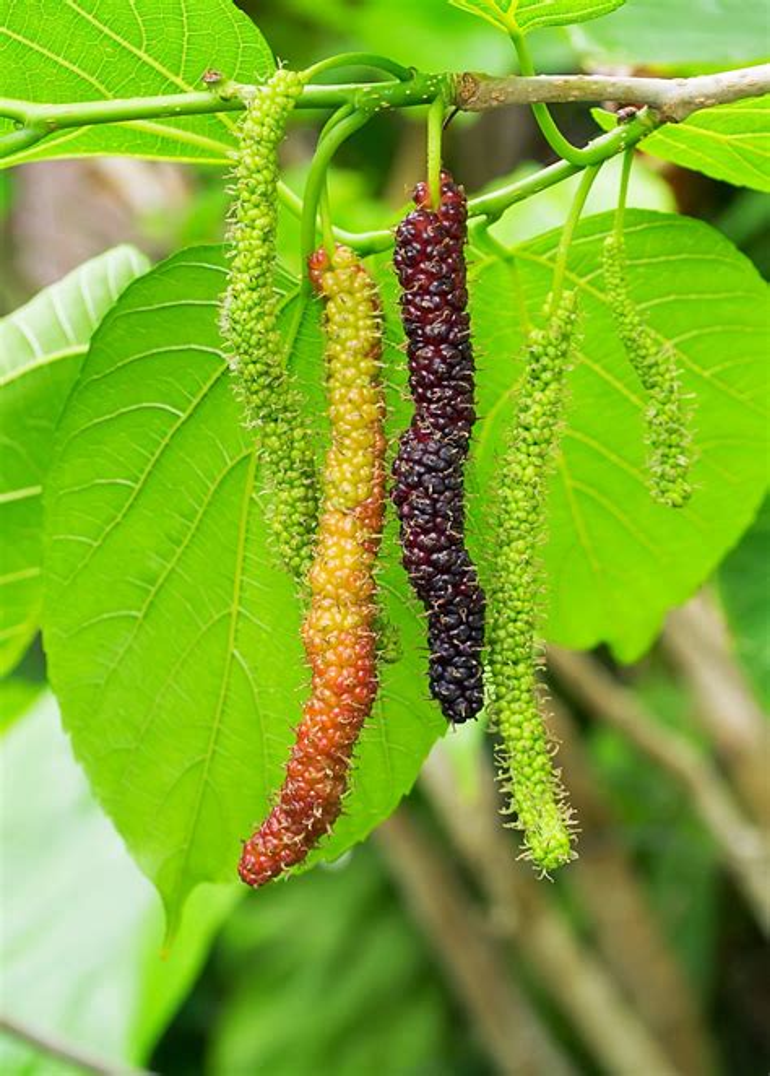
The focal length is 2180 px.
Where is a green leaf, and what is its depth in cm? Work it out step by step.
Position in the image: (192, 594)
Edges: (138, 282), (231, 876)
Span in the image = √((231 − 138)² + (876 − 282)²) = 601 px
Physical span ≈ 9.8 cm
Depth = focal length × physical span ÷ span in the image = 2180 × 9.8 ÷ 601 = 35.5 cm
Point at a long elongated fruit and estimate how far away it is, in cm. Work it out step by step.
Position in the image: (337, 579)
Edges: (298, 862), (351, 252)
Span in the image = √((351 − 298)² + (862 − 252)²) = 612 px
Physical span ≈ 8.1 cm
Depth = focal length × physical span ÷ span in the image = 2180 × 8.1 ÷ 612 = 28.9 cm
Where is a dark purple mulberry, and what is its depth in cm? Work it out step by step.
Position in the image: (441, 446)
Edges: (426, 187), (450, 719)
Span in the image = √((450 − 426)² + (719 − 187)²) = 533 px
Physical span ≈ 7.0 cm
Depth = focal length × physical span ÷ span in the image = 2180 × 7.0 ÷ 533 = 28.6 cm
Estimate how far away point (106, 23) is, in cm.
31.1
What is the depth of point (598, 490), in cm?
38.4
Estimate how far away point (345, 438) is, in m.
0.30
